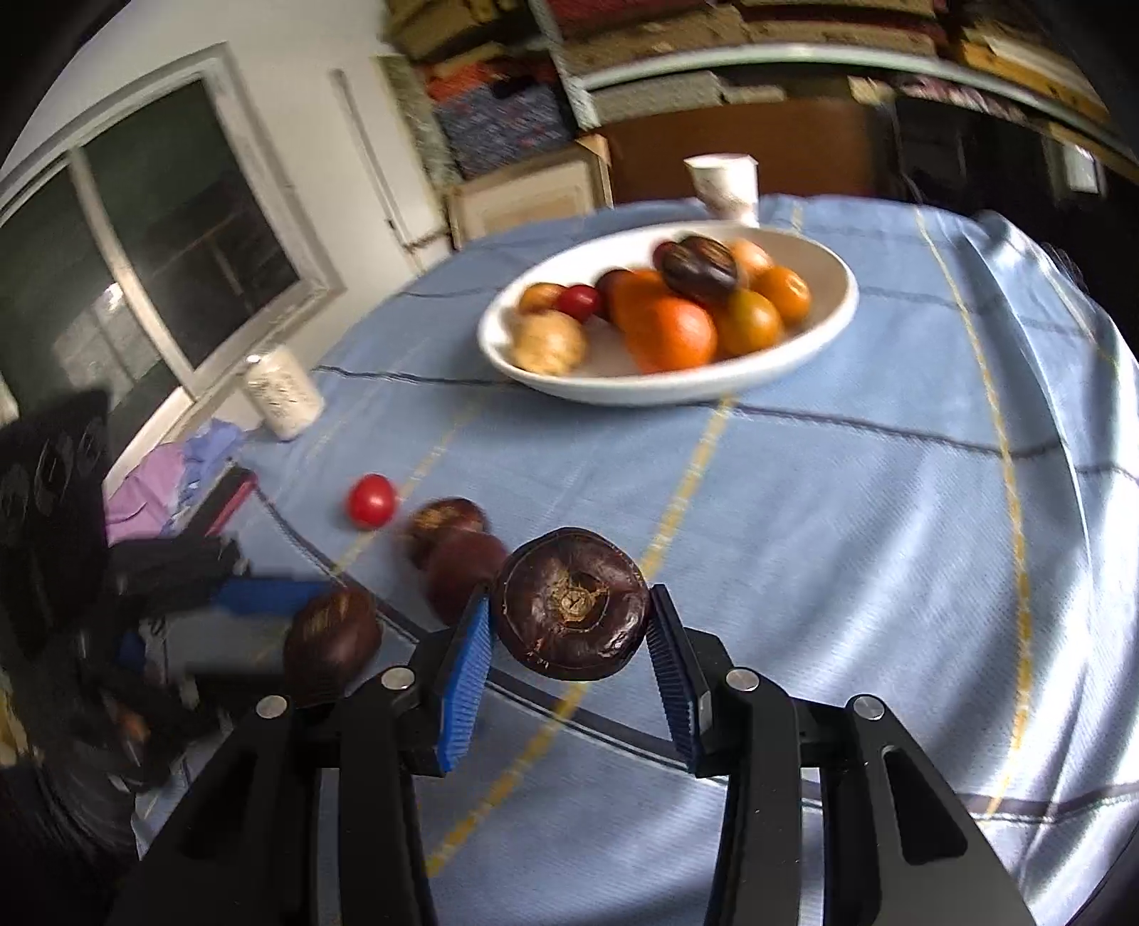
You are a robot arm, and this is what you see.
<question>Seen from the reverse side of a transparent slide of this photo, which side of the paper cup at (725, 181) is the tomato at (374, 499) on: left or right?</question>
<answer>right</answer>
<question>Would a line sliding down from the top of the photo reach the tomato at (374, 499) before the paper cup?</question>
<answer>no</answer>
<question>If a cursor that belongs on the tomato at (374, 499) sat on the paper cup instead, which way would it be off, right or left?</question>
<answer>right</answer>
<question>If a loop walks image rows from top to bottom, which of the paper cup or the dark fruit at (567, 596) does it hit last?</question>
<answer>the dark fruit</answer>
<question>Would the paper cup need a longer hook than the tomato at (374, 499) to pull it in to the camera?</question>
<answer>yes</answer>
